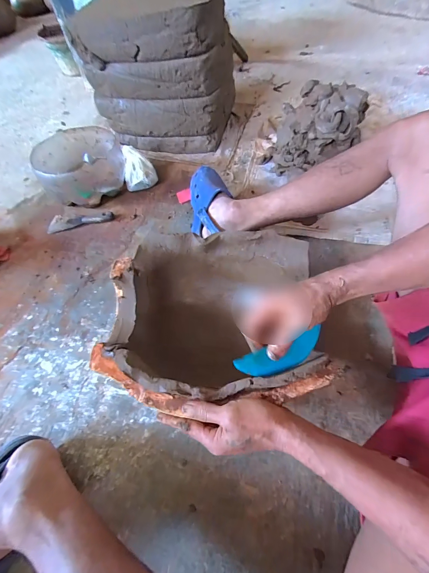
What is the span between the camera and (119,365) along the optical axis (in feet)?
1.203

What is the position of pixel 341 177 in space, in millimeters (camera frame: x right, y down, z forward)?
(247, -211, 538)

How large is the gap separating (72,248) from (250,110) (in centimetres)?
81.1

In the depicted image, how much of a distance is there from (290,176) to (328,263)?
10.82 inches

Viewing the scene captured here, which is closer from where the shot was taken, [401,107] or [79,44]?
[79,44]

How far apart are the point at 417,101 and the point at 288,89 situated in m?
0.457

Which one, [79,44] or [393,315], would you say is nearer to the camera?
[393,315]

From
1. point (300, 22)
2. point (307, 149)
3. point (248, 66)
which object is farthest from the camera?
point (300, 22)

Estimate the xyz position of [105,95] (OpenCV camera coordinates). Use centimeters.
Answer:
(-31.9, -55.9, 81.1)

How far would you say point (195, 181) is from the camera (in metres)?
0.705

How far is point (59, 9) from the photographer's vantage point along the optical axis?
1055mm

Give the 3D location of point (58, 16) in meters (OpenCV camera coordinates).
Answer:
(-0.608, -1.051, 1.082)

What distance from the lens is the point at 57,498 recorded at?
0.354m

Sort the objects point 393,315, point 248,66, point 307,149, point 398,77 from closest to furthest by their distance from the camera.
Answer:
point 393,315, point 307,149, point 398,77, point 248,66

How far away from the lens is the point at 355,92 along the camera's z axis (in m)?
0.635

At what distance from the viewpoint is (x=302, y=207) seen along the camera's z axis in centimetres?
57.0

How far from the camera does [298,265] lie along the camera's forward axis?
1.549ft

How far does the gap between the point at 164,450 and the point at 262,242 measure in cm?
38.6

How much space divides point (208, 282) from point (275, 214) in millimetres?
205

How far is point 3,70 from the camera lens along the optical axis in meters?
1.511

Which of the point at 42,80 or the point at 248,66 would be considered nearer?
the point at 248,66

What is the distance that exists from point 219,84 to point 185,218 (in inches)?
15.86

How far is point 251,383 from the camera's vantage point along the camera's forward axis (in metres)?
0.352
